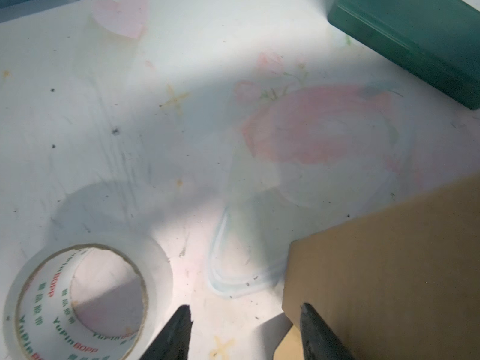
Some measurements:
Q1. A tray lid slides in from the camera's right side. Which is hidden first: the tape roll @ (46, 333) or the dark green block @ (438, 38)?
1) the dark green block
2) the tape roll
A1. 1

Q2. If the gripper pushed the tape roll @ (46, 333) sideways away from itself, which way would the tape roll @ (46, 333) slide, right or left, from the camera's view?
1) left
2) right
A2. 1

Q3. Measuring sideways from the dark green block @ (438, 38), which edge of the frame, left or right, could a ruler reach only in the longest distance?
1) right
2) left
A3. 2

